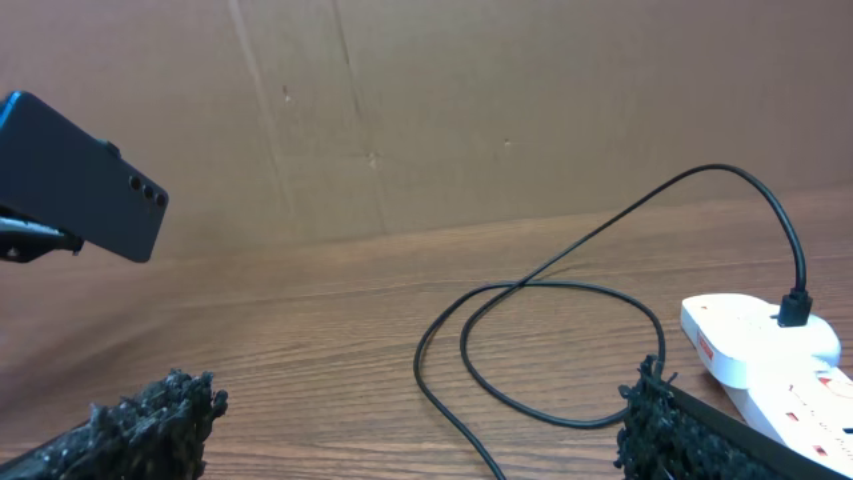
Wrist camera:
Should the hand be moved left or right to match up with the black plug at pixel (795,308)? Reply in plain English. Right!
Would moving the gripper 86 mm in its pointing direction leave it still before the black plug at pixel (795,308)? Yes.
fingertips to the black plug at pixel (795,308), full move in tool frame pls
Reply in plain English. In the end effector's own frame, reaching the black plug at pixel (795,308) takes a move of 227 mm right, 77 mm down and 151 mm forward.
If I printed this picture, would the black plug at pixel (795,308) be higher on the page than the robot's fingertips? Yes.
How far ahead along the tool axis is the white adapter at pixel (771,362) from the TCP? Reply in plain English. 135 mm in the pointing direction.
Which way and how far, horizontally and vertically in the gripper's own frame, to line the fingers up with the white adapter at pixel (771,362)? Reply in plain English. Move the gripper 211 mm right and 105 mm down.
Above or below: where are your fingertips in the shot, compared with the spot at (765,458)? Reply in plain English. In the shot, the fingertips are above the spot at (765,458).
